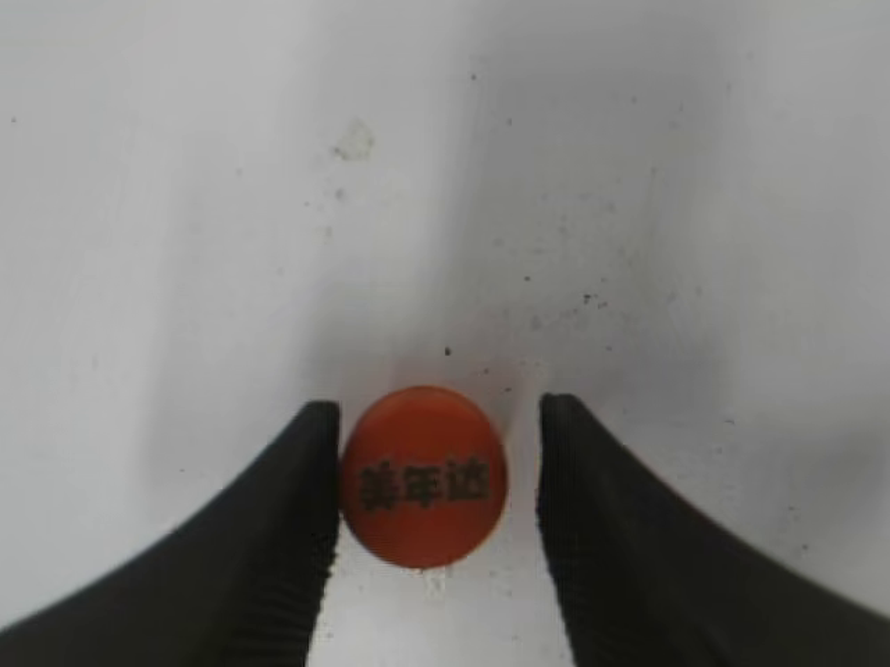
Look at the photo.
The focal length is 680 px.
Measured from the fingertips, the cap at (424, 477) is 13 millimeters away.
